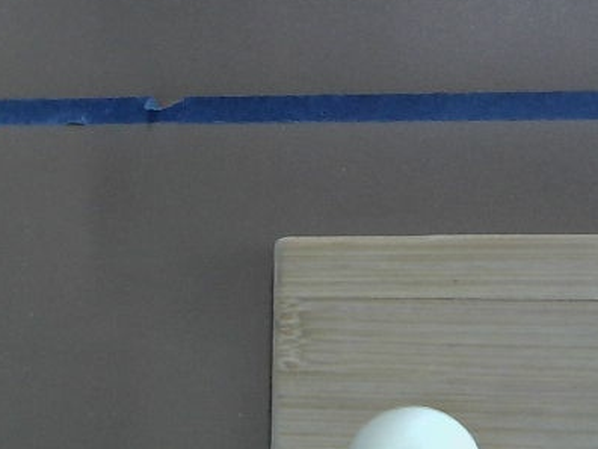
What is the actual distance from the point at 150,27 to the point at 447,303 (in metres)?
0.147

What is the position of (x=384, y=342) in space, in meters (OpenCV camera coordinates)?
(0.027, 0.037, 0.223)

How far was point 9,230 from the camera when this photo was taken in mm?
266

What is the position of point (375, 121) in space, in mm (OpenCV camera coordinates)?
(27, -36, 244)

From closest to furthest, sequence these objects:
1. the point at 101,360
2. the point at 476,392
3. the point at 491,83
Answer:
the point at 476,392 → the point at 491,83 → the point at 101,360

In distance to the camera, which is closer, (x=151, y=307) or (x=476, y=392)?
(x=476, y=392)

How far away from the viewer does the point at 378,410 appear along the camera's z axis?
222mm

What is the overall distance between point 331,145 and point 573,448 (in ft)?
0.406

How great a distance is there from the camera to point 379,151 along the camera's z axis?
24.3cm

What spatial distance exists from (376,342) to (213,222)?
0.239ft

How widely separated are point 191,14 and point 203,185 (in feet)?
0.210

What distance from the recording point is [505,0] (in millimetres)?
237

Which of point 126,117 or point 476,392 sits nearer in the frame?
point 476,392

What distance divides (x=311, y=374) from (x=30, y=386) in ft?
0.349

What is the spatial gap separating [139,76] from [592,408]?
7.52 inches

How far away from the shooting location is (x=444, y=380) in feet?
0.717

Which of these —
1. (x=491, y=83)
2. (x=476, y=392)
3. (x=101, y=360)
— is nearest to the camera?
(x=476, y=392)

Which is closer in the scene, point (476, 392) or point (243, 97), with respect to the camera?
point (476, 392)

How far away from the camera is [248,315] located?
24.9 cm

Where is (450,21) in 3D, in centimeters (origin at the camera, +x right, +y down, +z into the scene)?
(5.4, -7.2, 24.0)

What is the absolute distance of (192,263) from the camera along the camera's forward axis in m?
0.253

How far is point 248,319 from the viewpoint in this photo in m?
0.249

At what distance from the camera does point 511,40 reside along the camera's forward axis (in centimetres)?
23.6
